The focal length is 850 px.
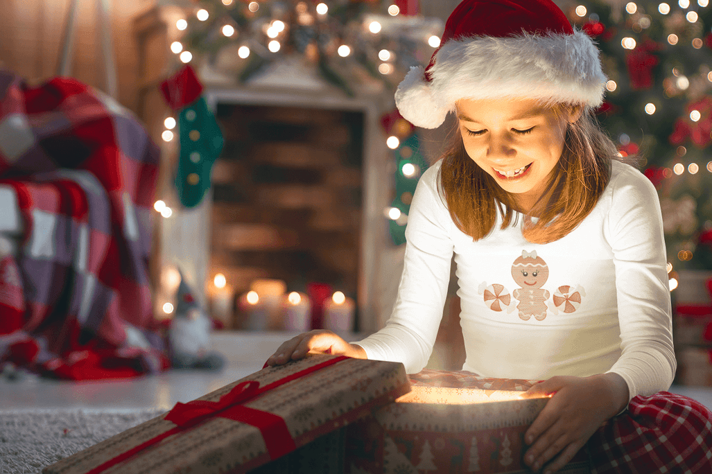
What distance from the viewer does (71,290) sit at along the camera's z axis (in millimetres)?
2293

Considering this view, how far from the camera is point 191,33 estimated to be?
2.62 meters

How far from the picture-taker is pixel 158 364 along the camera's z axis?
88.8 inches

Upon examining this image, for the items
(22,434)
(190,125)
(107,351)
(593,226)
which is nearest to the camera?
(593,226)

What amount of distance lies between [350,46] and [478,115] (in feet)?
5.89

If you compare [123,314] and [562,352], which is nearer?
[562,352]

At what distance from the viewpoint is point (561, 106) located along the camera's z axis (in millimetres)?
1047

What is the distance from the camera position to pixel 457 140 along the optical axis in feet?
3.86

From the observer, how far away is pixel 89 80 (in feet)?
10.1

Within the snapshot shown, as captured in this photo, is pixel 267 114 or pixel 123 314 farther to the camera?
pixel 267 114

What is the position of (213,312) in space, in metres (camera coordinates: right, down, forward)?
(-0.45, 0.24, 2.75)

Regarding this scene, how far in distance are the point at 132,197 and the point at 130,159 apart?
0.11 m

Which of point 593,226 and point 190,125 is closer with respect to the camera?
point 593,226

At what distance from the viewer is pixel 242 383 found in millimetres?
924

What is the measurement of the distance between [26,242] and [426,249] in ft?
4.54

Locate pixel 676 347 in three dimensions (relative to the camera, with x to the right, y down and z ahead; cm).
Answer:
(83, 29, 217)

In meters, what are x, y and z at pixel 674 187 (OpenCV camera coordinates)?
(0.96, -0.15, 2.52)

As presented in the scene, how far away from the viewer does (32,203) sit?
86.4 inches

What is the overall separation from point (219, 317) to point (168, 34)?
0.90 m

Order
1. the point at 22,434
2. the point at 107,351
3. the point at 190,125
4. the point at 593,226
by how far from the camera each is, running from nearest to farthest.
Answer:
the point at 593,226
the point at 22,434
the point at 107,351
the point at 190,125

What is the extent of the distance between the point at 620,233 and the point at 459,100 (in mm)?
255

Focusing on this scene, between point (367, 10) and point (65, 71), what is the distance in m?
1.00

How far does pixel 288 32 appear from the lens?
2697 mm
